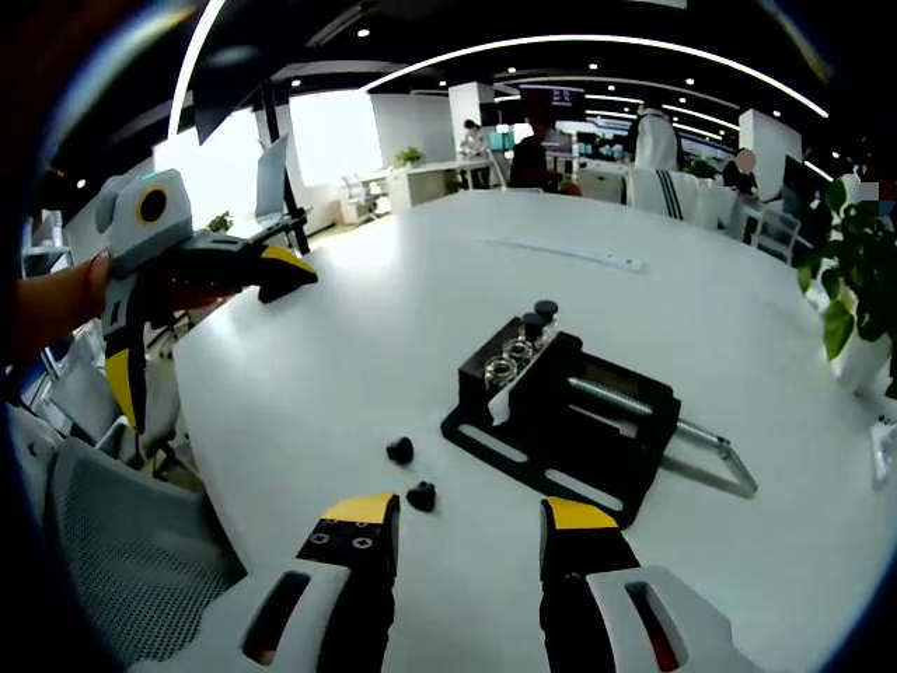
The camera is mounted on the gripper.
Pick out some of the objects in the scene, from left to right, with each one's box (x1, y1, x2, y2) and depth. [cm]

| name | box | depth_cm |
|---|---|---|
| computer monitor | [255, 133, 289, 219] | 58.7 |
| small black cap | [385, 436, 413, 464] | 19.3 |
| green potted plant | [395, 146, 425, 168] | 370.2 |
| small black cap | [406, 481, 436, 512] | 16.6 |
| computer monitor | [479, 101, 526, 128] | 278.0 |
| computer monitor | [489, 130, 514, 151] | 318.5 |
| small black cap | [521, 313, 547, 341] | 20.1 |
| small black cap | [534, 300, 558, 322] | 21.3 |
| white desk | [576, 158, 629, 203] | 212.5 |

